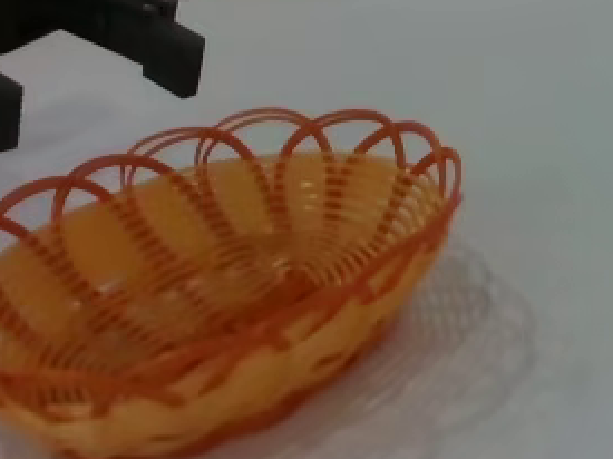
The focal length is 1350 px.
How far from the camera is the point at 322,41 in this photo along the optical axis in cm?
72.3

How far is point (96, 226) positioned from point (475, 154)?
18.2cm

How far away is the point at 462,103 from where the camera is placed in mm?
623

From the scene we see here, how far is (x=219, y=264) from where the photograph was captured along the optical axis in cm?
46.7

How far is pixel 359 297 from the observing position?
38.6cm

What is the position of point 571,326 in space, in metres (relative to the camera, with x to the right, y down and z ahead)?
(0.086, 0.032, 0.437)

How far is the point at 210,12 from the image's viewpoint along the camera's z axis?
30.99 inches

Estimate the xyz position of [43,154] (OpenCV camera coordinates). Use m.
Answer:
(-0.116, -0.034, 0.613)

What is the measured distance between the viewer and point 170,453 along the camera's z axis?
397 millimetres

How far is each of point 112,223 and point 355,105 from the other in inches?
7.82

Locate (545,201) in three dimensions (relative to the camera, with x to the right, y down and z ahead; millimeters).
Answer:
(93, -11, 522)

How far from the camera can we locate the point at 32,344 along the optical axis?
1.385 ft

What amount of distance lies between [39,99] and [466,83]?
0.693ft

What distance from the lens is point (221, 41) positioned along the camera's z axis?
0.737 meters

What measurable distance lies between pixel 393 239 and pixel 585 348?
0.074 metres

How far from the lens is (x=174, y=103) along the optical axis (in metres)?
0.655

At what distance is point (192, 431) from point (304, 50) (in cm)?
36.4
